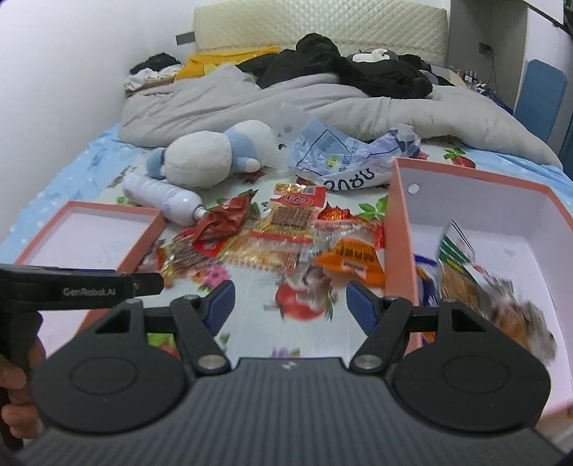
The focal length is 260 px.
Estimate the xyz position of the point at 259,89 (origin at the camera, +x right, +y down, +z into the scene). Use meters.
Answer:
(-0.109, -0.454, 0.834)

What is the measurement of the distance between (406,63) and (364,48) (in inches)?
35.27

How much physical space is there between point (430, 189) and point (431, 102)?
1.474 feet

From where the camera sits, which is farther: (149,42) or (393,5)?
(149,42)

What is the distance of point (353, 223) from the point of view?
372 millimetres

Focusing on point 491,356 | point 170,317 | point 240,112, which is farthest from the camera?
point 240,112

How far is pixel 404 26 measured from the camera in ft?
4.391

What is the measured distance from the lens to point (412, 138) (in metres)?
0.490

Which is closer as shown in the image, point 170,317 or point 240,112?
point 170,317

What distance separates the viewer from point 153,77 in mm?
1474

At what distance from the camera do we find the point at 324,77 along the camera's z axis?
75.9cm

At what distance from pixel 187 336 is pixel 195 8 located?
7.184 ft

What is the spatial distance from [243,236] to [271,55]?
993mm

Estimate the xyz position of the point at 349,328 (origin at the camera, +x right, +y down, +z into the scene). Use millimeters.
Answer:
(69, 126, 288)

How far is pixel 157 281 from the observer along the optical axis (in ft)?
0.633

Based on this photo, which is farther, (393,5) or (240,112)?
(393,5)

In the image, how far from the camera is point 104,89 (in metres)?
1.286

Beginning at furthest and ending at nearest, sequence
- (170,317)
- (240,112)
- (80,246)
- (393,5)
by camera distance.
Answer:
(393,5) → (240,112) → (80,246) → (170,317)

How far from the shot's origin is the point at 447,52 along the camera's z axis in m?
1.404

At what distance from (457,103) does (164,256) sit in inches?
35.86

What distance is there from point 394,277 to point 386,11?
1.886 m

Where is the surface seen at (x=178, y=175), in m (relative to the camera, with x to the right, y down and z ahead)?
(-0.198, -0.082, 0.436)

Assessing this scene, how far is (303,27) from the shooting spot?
4.806ft
